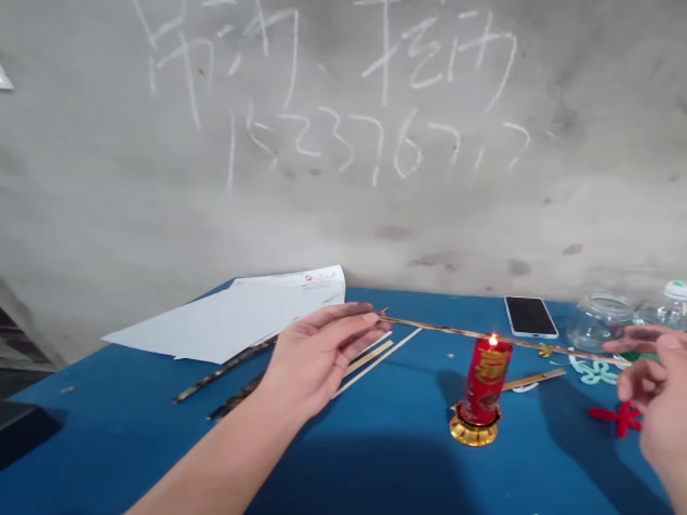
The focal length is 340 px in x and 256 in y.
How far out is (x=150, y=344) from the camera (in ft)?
1.854

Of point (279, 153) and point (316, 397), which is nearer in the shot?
point (316, 397)

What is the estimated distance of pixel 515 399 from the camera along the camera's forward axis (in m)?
0.363

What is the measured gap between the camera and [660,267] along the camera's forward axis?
541 mm

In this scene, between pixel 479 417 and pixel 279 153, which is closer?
pixel 479 417

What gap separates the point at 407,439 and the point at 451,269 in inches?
18.56

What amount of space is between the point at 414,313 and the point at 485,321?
5.65 inches

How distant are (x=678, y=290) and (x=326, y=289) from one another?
597 millimetres

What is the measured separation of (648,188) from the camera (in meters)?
0.499

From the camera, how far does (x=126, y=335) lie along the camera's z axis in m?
0.607

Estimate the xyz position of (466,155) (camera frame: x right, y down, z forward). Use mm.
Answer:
(215, -235, 593)

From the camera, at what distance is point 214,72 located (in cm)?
68.0

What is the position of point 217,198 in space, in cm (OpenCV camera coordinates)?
(-23.5, -14.6, 80.5)

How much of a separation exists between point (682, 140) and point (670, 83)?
0.109 m

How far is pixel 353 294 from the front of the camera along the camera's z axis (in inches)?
30.32

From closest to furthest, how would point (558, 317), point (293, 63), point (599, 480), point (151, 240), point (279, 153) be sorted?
1. point (599, 480)
2. point (558, 317)
3. point (293, 63)
4. point (279, 153)
5. point (151, 240)

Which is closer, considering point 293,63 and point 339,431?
point 339,431

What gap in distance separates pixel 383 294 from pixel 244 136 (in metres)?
0.457

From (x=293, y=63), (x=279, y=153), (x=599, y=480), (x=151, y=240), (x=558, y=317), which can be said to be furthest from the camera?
(x=151, y=240)

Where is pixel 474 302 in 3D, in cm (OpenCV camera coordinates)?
(27.0, 12.4, 65.9)

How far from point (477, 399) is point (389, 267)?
1.618 ft

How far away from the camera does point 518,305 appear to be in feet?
2.012

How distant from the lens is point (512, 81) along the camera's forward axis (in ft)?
1.705
